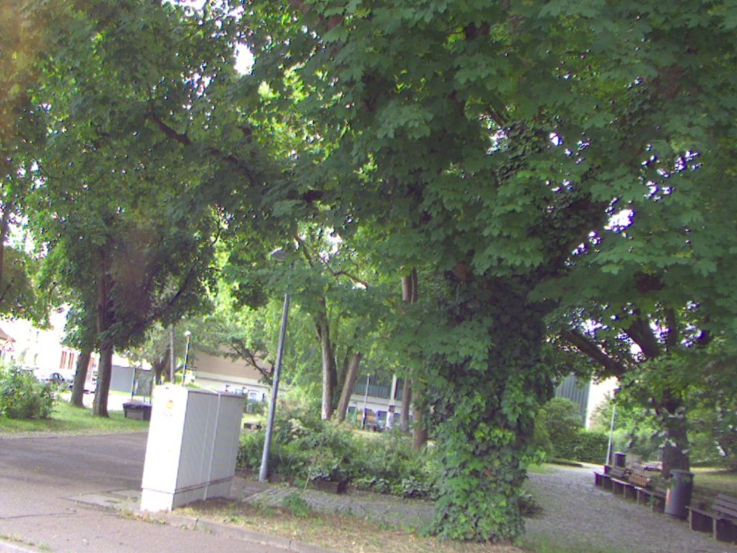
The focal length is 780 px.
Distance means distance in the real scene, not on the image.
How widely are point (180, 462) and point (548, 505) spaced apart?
37.7 feet

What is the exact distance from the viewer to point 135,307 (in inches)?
995

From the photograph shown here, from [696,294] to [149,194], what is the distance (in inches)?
369

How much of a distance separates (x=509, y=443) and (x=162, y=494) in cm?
376

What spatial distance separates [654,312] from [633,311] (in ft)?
2.89

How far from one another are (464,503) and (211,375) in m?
64.5

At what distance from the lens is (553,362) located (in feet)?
28.8

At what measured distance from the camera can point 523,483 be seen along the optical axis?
29.8 ft

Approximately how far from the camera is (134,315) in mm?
25997

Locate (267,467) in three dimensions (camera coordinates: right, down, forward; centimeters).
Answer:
(-184, 334, 1400)

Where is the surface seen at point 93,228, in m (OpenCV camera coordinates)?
(-7.48, -1.32, 20.73)

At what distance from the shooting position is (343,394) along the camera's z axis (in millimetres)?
41966

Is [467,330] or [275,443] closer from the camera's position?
[467,330]

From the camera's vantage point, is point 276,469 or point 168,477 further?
point 276,469

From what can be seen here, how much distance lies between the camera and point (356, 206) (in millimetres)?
8108

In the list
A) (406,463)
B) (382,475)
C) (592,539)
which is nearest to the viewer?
(592,539)

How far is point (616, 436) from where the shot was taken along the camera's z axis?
57.8 m

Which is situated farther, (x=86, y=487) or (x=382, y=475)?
(x=382, y=475)

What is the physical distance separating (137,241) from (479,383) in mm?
15926

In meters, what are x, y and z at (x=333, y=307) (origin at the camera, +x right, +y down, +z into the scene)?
(-0.35, 0.30, 7.82)

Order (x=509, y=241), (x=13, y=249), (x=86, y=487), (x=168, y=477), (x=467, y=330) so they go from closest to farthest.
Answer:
(x=509, y=241)
(x=168, y=477)
(x=467, y=330)
(x=86, y=487)
(x=13, y=249)

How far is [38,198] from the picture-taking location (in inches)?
1028

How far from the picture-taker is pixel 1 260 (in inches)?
1126
